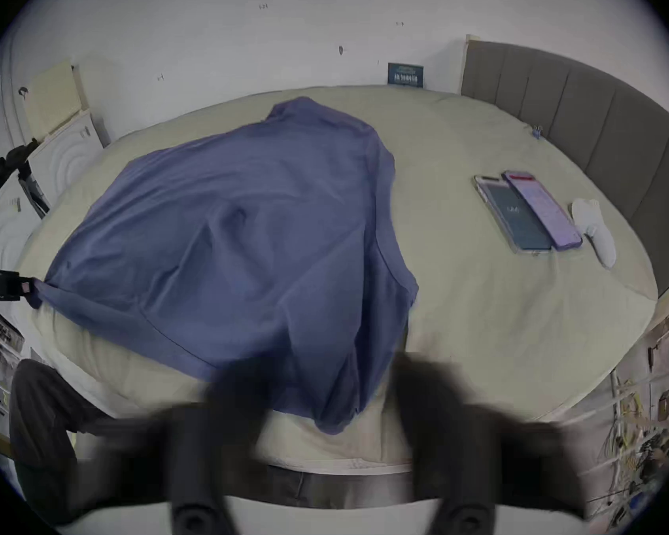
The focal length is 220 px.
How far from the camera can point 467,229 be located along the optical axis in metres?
0.214

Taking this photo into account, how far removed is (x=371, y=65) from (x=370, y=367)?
3.876 ft

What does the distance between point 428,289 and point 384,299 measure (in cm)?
3.9

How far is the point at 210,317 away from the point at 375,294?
167 mm

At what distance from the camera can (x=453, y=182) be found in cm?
26.5

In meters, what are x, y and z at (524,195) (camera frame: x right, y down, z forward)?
(0.284, -0.103, 0.243)

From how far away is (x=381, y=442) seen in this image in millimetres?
124

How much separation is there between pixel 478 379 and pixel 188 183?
18.49 inches

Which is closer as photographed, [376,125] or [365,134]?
[365,134]

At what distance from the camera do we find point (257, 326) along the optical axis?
7.85 inches

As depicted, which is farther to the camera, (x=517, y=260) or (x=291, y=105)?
(x=291, y=105)

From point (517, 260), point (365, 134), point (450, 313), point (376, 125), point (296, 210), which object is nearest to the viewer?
point (450, 313)

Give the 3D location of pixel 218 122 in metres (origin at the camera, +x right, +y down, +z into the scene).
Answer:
(-0.340, -0.417, 0.508)

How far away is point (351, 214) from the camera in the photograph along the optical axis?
26.2 cm

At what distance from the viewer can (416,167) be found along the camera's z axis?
284 millimetres

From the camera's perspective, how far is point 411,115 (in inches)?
16.86

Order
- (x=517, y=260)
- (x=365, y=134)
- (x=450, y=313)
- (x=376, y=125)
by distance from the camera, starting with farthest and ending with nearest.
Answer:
(x=376, y=125)
(x=365, y=134)
(x=517, y=260)
(x=450, y=313)

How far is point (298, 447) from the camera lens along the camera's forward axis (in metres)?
0.135

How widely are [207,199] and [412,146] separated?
1.116 feet

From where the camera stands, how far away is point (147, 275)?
23.4cm

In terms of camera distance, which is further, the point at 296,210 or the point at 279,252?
the point at 296,210

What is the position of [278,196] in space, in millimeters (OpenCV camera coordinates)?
(-77, -96, 290)

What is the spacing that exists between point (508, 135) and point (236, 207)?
1.974ft
